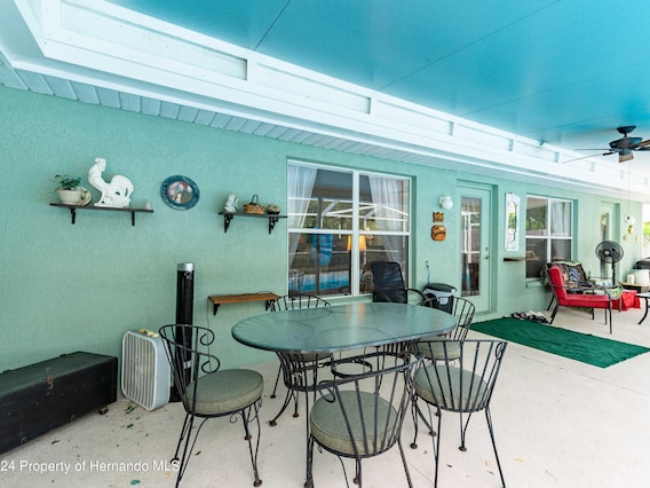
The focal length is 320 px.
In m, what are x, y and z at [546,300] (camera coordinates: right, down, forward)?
(4.31, 1.10, 6.04)

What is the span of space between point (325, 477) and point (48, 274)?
8.32 feet

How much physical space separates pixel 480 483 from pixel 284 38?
319 centimetres

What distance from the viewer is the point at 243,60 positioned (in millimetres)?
2698

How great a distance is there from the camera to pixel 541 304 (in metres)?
5.96

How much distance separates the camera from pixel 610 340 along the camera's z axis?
412 cm

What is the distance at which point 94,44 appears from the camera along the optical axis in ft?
7.17

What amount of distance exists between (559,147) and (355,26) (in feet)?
14.9

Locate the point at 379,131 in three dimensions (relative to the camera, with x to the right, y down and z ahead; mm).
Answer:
(580, -1189, 3362)

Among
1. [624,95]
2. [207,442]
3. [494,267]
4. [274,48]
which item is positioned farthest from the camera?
[494,267]

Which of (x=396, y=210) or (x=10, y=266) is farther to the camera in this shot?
(x=396, y=210)

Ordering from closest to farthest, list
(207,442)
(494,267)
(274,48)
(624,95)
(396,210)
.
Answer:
(207,442), (274,48), (624,95), (396,210), (494,267)

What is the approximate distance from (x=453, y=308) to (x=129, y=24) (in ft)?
15.0

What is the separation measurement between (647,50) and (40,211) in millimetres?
4843

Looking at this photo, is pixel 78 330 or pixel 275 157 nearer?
pixel 78 330

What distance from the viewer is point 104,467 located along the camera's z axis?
6.35ft

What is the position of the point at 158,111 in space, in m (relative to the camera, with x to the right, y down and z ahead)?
(-1.43, -1.15, 2.86)

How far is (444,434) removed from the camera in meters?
2.17

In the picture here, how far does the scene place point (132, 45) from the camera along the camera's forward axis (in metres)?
2.33

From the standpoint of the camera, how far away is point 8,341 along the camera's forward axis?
2.50 m

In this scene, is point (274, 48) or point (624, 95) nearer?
point (274, 48)

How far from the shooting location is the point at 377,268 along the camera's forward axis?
161 inches

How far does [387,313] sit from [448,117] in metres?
2.66
